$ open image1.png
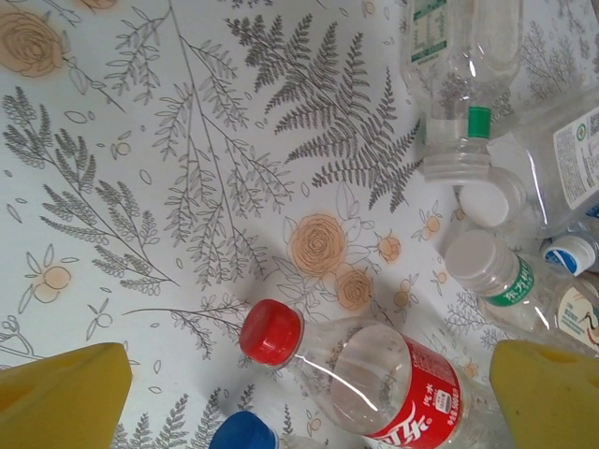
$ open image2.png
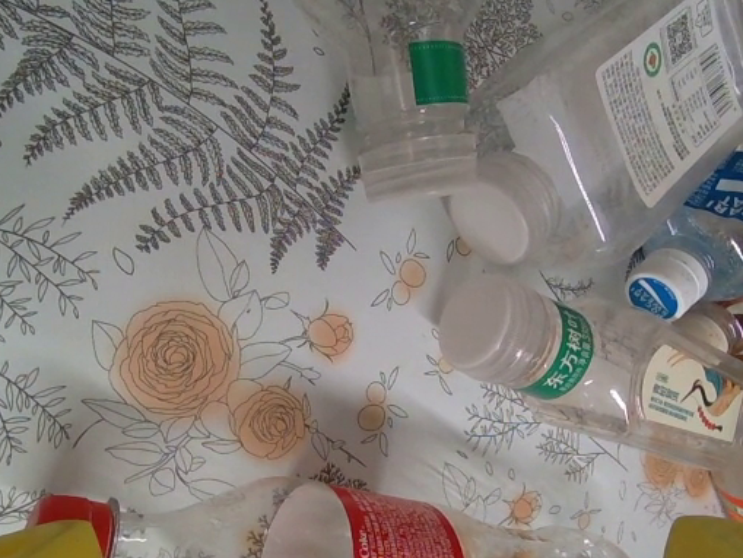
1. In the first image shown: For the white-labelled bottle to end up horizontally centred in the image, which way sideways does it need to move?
left
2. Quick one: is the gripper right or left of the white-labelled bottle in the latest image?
left
